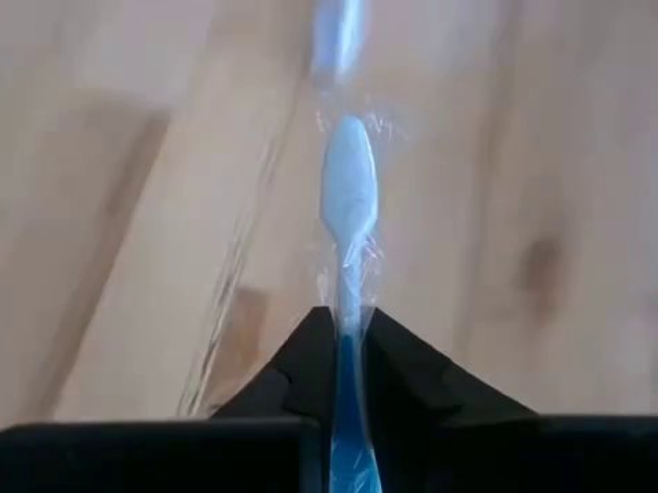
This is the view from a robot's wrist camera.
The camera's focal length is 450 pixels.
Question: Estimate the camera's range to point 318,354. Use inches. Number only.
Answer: 3.1

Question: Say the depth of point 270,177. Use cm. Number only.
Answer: 17.4

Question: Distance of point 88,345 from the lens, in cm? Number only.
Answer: 14.8

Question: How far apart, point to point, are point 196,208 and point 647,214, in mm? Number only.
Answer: 188

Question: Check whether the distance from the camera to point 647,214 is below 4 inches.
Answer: No

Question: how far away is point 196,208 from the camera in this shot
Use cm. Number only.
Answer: 16.6

